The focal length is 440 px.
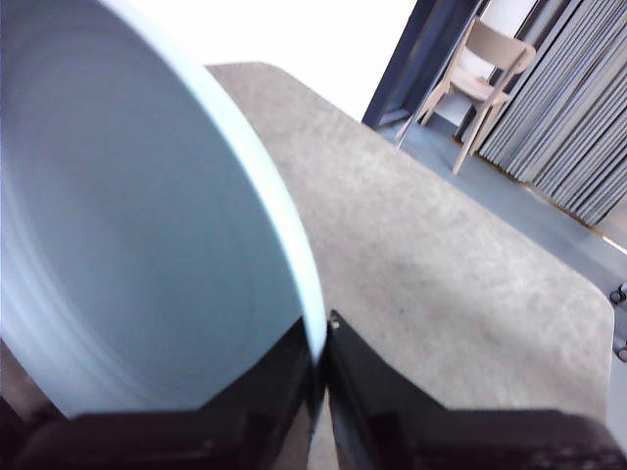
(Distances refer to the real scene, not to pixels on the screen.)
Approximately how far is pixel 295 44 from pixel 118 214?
0.959 m

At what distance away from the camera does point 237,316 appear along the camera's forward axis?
0.492 feet

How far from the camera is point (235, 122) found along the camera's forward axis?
99 mm

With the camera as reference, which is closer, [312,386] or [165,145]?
[312,386]

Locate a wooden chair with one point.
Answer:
(479, 72)

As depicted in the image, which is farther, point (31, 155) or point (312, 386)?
point (31, 155)

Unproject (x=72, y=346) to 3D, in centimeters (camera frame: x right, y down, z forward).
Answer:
(-11.1, 4.9, 20.0)

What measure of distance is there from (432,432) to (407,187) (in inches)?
28.79

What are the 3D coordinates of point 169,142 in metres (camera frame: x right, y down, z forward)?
(-0.045, -0.028, 0.134)

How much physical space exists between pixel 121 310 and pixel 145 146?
77 millimetres

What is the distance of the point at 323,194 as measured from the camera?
648mm

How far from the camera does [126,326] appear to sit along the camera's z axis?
7.27 inches

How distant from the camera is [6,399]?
0.895 feet

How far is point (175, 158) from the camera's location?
0.443 ft

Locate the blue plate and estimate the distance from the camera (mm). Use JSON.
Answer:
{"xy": [137, 225], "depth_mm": 157}

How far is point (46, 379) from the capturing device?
0.200 meters

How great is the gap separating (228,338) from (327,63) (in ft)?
3.736

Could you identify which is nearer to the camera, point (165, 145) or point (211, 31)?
point (165, 145)

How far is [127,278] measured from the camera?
0.173 m
